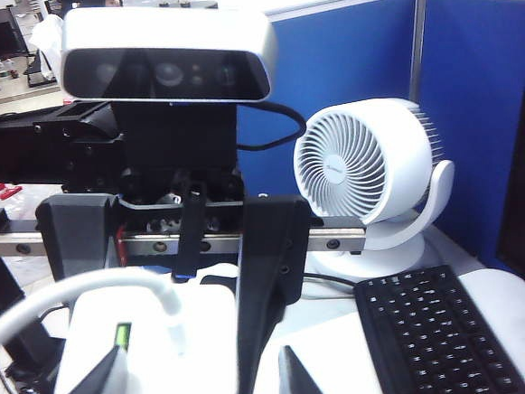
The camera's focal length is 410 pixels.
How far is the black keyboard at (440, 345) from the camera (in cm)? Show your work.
Physical span ≈ 15.0 cm
Opposite edges: (374, 363), (491, 332)
Span in the image = √((491 - 374)² + (363 - 332)²) = 121 px
Depth = focal length · physical span / span in the image = 410 · 15.0 / 121 = 50.8 cm
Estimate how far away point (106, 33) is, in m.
0.129
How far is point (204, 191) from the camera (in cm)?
18.2
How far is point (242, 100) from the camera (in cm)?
14.8
